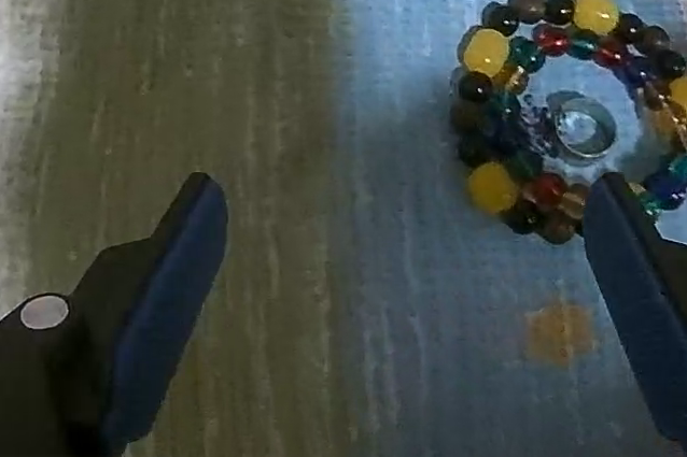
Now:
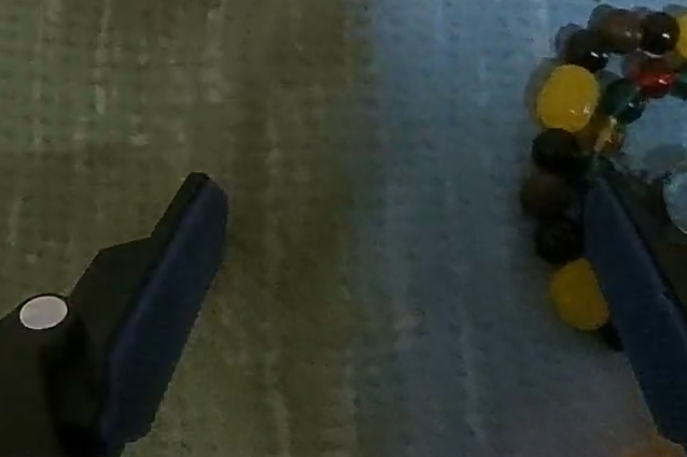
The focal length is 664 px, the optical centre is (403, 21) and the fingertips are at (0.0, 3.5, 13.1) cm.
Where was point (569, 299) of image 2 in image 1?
[482, 192]
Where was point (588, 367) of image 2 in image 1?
[498, 244]
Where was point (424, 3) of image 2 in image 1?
out of view
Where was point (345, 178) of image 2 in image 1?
[328, 100]
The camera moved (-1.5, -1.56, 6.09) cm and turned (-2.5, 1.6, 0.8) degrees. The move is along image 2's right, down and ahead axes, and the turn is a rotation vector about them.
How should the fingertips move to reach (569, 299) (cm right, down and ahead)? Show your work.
In image 1: (482, 192)
Lens distortion: too large to triangulate
Depth ≈ 11.7 cm
Right of the camera ≈ 3.2 cm
Down from the camera ≈ 5.4 cm
From the fingertips = (right, down, depth) − fingertips = (3.2, 5.4, 11.7) − (0.0, 3.5, 13.1) = (3.2, 1.9, -1.4) cm
Is that point where the fingertips would close? maybe
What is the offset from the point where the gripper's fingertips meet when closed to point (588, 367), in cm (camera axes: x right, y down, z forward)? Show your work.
In image 1: (498, 244)
Lens distortion: too large to triangulate
Depth ≈ 11.4 cm
Right of the camera ≈ 3.6 cm
Down from the camera ≈ 6.8 cm
From the fingertips = (right, down, depth) − fingertips = (3.6, 6.8, 11.4) − (0.0, 3.5, 13.1) = (3.6, 3.3, -1.7) cm
Is that point where the fingertips would close? no
